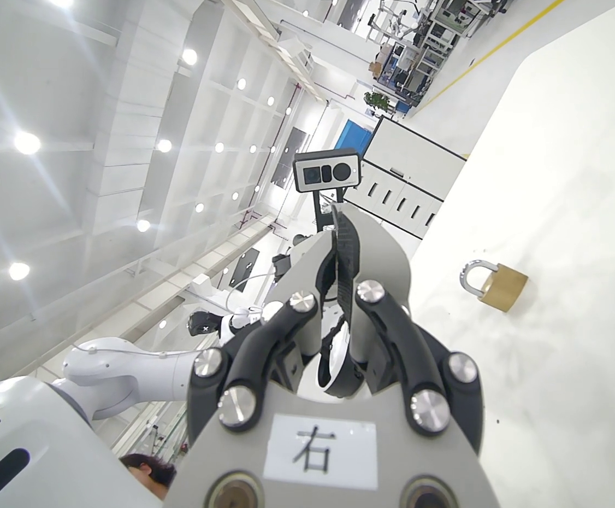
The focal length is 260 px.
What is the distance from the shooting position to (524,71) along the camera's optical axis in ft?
1.282

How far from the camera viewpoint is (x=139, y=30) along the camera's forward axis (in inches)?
98.65

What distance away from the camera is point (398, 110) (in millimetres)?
5394

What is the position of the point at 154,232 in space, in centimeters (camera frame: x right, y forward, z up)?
(-254.0, 440.4, 37.6)

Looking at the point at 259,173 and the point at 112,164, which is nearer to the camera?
the point at 112,164

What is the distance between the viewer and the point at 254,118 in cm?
530.4

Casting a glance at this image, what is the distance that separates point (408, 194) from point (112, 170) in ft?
11.490

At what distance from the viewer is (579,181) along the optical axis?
0.217 m

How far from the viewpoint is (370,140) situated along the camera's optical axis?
2049mm

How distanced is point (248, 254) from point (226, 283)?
2.782ft

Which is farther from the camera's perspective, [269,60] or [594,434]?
[269,60]

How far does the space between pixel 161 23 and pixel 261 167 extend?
146.19 inches

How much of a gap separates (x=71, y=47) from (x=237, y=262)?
466.5 cm

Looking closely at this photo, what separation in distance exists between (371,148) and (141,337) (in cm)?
465.0

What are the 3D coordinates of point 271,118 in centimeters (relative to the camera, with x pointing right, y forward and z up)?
(-82.5, 581.5, 316.6)

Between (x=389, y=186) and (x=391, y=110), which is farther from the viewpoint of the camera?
(x=391, y=110)

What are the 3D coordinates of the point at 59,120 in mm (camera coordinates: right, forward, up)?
(-2550, 2490, 1345)

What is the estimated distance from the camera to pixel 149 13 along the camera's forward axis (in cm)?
250.5

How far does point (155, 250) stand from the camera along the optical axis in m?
4.623

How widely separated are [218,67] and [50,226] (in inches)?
123.97

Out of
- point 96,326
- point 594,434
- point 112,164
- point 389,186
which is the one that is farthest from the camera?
point 96,326

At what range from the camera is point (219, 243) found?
20.896ft

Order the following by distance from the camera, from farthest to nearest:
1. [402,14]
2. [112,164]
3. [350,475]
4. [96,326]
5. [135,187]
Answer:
[402,14] > [96,326] > [135,187] > [112,164] > [350,475]
